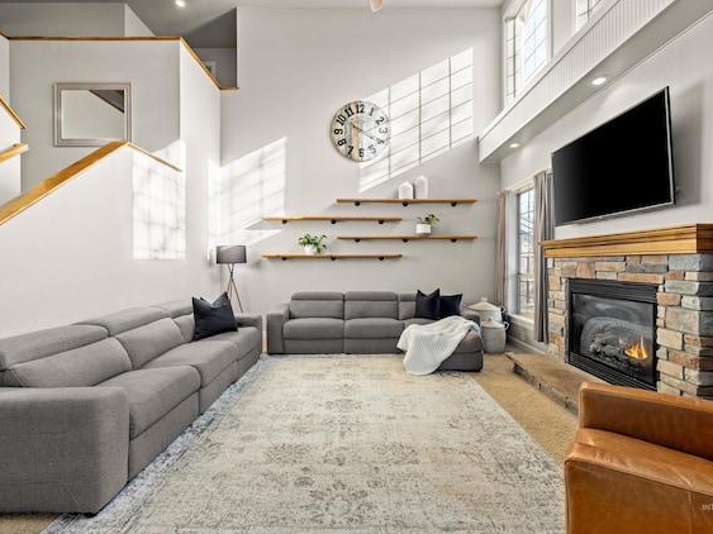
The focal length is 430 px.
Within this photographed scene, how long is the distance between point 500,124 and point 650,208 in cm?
283

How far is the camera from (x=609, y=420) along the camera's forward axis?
6.28 ft

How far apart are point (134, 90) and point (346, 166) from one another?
2899 mm

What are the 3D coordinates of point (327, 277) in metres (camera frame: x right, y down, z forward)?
(-0.44, 0.16, 6.55)

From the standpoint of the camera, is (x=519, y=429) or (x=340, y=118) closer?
(x=519, y=429)

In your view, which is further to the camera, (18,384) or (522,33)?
(522,33)

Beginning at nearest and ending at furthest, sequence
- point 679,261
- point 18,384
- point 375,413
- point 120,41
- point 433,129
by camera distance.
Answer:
1. point 18,384
2. point 679,261
3. point 375,413
4. point 120,41
5. point 433,129

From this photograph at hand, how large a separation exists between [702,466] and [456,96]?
593 cm

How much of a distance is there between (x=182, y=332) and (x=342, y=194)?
3297 millimetres

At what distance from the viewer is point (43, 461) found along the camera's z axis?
6.39 feet

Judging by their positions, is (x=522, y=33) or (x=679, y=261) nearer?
(x=679, y=261)

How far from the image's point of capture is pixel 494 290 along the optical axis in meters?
6.50

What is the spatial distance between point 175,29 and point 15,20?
6.78 feet

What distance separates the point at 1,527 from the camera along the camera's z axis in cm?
190

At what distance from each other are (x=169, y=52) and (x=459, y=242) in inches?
180

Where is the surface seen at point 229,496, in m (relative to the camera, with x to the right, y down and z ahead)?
(-0.62, 1.13, 2.14)

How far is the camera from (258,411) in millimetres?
3332

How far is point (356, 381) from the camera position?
414 centimetres

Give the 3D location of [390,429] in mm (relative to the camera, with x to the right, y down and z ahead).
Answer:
(235, 1117, 2964)

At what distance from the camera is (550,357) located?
4.47 m

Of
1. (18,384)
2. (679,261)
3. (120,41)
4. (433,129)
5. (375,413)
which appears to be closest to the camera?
(18,384)

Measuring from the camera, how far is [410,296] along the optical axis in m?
5.96

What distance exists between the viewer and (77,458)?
1.96 metres
